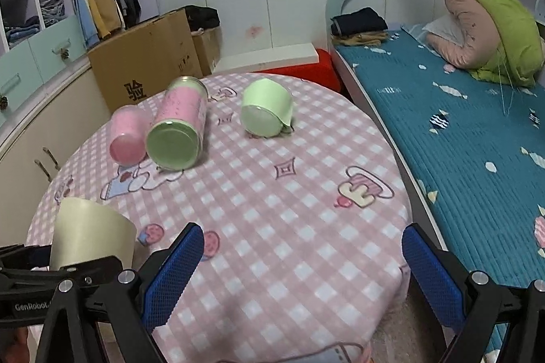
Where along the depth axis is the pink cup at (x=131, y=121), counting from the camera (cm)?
28.0 cm

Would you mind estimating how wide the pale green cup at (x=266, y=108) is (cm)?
5.9 cm

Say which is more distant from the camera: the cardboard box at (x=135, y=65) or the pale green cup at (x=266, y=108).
the cardboard box

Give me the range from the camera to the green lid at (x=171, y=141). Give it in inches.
9.6 in

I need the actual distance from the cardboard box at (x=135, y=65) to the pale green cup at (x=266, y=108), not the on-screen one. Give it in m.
0.945 m

